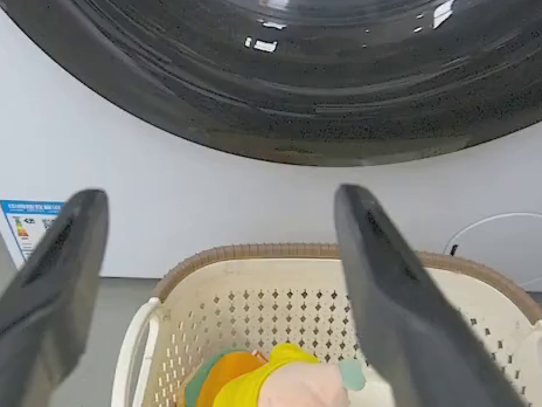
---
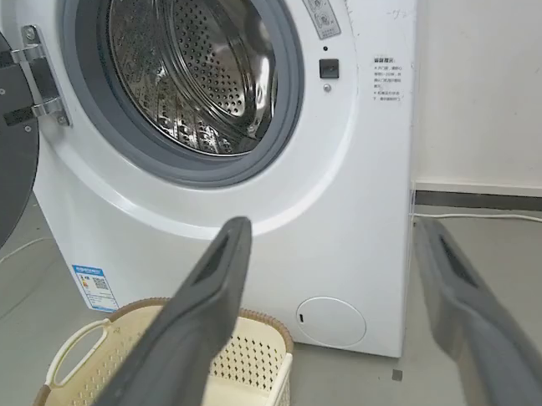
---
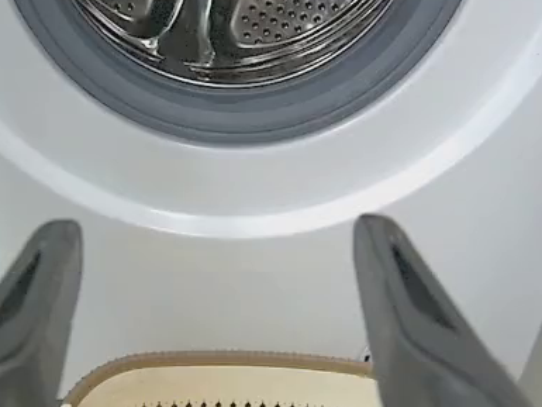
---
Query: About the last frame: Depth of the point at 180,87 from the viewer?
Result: 54.1 cm
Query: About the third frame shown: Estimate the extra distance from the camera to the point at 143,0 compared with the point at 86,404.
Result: 31.1 cm
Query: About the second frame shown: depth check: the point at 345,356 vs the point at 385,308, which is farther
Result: the point at 345,356
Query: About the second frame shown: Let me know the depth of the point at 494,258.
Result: 85.1 cm
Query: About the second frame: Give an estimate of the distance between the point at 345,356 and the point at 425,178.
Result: 53.6 cm
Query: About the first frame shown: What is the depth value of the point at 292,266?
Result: 47.6 cm
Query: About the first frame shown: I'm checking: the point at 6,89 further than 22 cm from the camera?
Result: yes
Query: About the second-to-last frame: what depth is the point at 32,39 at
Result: 58.8 cm
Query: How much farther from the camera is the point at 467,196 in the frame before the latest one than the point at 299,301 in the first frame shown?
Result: 51.2 cm
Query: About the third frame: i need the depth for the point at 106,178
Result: 55.3 cm
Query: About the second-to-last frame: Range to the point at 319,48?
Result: 45.6 cm
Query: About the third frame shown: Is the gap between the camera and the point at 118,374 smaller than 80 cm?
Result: yes
